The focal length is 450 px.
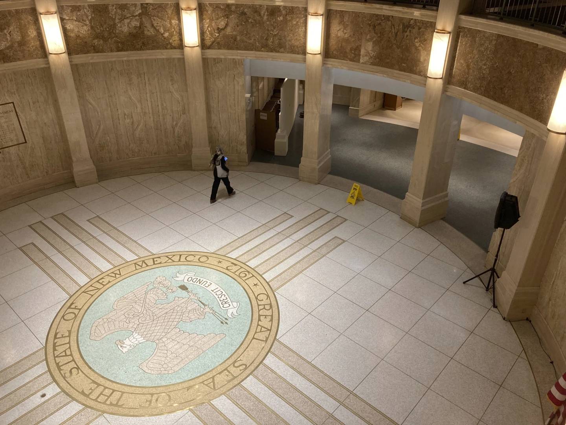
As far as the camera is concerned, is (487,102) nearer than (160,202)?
Yes

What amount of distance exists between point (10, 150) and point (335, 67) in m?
7.04

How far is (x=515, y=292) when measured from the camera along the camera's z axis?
664 centimetres

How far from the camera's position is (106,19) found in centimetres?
931

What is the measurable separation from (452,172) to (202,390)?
8.70 metres

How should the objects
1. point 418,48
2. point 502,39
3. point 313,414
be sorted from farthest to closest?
point 418,48 > point 502,39 > point 313,414

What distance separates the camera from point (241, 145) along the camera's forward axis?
1116cm

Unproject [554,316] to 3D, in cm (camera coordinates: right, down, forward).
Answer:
(378, 144, 622)

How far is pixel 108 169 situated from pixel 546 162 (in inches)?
359

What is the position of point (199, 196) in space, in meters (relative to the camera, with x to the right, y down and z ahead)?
(-1.86, -0.36, 10.00)

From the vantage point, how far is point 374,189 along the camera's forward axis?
10.6 meters

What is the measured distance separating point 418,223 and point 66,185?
7.88 metres

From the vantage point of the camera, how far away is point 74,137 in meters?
9.88

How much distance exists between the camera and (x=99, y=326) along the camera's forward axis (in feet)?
21.8

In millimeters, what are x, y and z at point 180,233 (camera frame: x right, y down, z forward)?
(-2002, 417, 8695)

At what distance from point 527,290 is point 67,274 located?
24.3 ft

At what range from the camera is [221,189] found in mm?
10281

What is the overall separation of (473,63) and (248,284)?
5184 millimetres

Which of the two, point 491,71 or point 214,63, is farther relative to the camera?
point 214,63

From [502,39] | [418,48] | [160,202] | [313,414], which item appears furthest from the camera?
[160,202]

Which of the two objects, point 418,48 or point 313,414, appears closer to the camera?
point 313,414

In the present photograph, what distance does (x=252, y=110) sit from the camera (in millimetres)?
11859

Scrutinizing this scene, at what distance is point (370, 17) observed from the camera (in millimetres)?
8516
